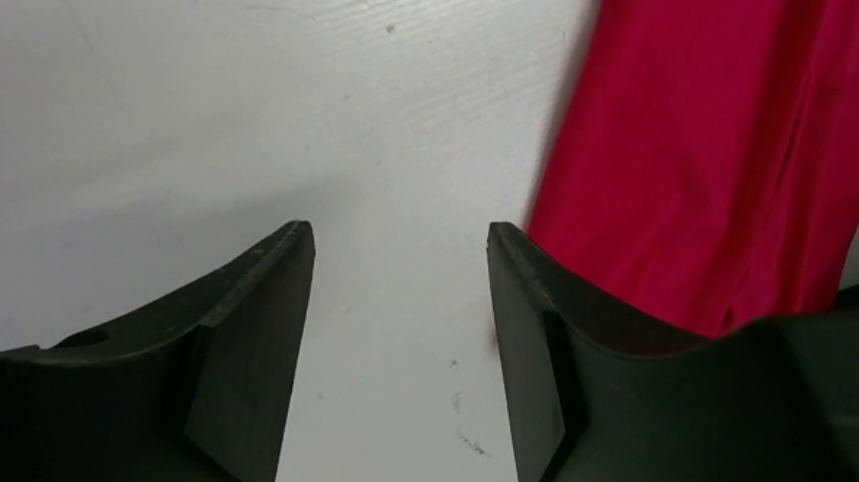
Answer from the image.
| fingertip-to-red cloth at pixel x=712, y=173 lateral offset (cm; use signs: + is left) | -14.6 |
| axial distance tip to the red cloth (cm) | 9.0 |
